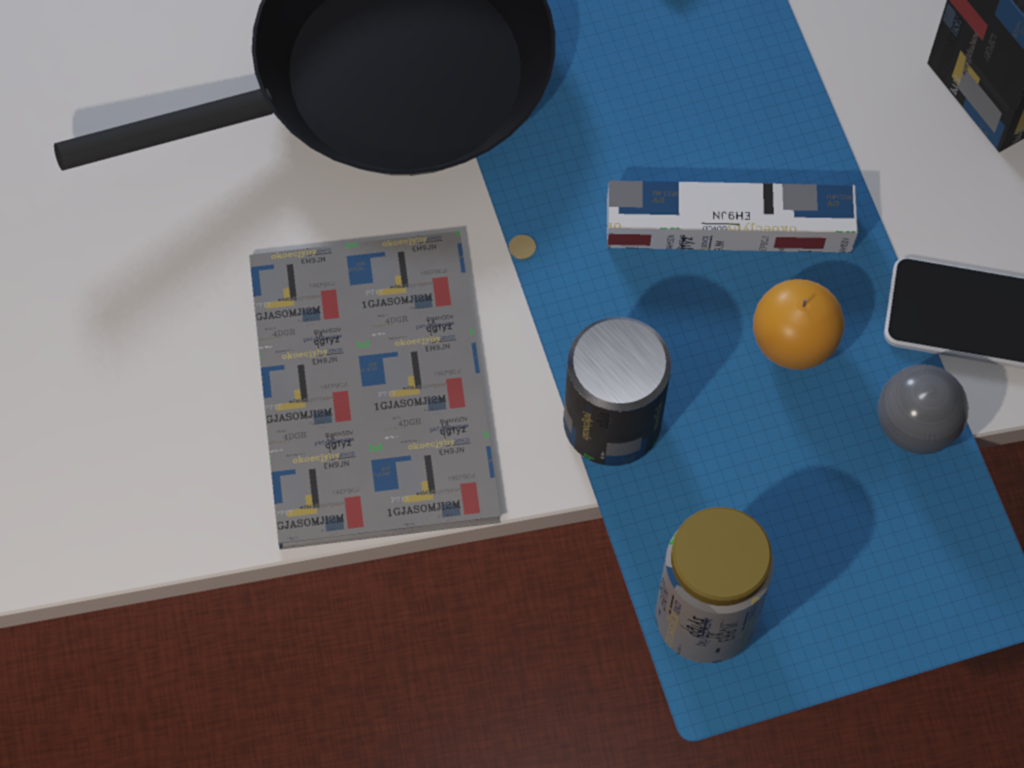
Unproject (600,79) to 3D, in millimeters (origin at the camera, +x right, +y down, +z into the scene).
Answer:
(71, -245, 1964)

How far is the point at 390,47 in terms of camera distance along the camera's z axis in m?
1.970

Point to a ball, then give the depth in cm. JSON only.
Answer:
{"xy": [923, 409], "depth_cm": 177.7}

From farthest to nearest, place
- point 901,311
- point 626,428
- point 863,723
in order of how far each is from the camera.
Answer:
point 863,723, point 901,311, point 626,428

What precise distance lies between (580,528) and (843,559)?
2.254 feet

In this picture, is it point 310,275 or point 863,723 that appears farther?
point 863,723

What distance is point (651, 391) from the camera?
172.9cm

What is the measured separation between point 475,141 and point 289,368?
24.6 centimetres

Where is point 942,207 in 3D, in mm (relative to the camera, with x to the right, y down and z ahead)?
(339, -139, 1921)

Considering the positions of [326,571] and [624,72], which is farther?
[326,571]

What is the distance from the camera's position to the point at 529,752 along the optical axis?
2.362m

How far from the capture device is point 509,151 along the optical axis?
193.5 centimetres

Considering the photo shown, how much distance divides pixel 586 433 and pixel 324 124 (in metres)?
0.353

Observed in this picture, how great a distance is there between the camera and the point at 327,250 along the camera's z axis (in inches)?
74.14

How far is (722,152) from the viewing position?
6.356ft

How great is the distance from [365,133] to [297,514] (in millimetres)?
330

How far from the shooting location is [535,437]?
6.019ft

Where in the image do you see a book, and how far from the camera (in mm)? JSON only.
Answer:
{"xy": [372, 390], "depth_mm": 1834}

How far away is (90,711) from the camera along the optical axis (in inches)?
93.45
